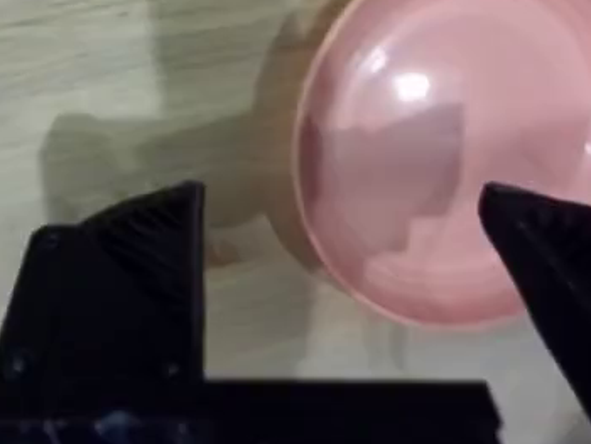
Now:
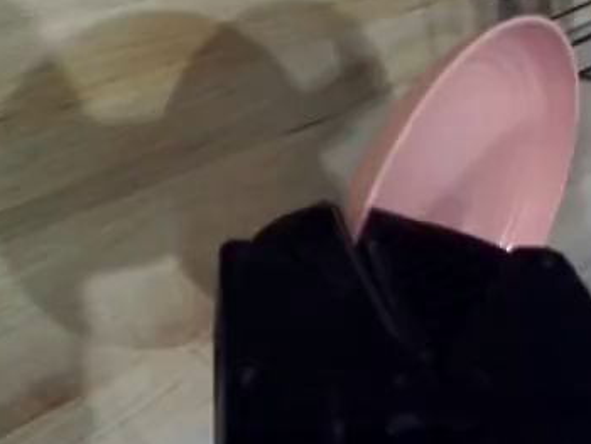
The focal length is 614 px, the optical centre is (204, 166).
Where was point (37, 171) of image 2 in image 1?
out of view
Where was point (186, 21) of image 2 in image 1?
out of view
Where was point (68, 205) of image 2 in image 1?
[267, 45]
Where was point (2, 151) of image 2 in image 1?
out of view
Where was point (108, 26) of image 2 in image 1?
out of view
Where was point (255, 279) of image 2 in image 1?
on the gripper
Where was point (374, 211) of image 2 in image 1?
on the gripper
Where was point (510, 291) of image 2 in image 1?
on the gripper
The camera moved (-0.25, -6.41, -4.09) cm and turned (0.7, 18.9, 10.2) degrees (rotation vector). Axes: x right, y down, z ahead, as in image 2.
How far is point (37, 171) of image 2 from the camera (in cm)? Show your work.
In image 1: out of view, so can't triangulate
Depth by eye ≈ 29.0 cm
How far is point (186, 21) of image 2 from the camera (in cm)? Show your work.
In image 1: out of view, so can't triangulate
Depth by eye ≈ 31.9 cm
